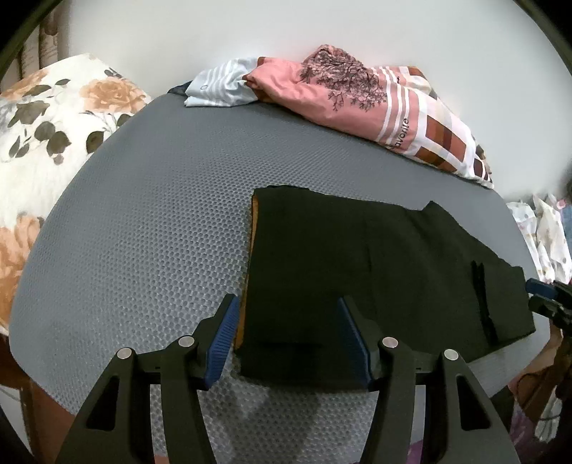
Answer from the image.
Query: Can you tell if the spot at (405, 182) is more than 7 inches away from the camera?
Result: Yep
Query: Can you tell if the spot at (218, 107) is more than 6.5 inches away from the camera?
Result: Yep
Query: Can you tell if the spot at (391, 288) is more than 4.3 inches away from the camera?
Result: Yep
Query: Can you tell if the spot at (281, 56) is more than 8 inches away from the camera?
Result: Yep
Query: Can you tell if the spot at (140, 152) is more than 20 inches away from the camera?
Result: Nope
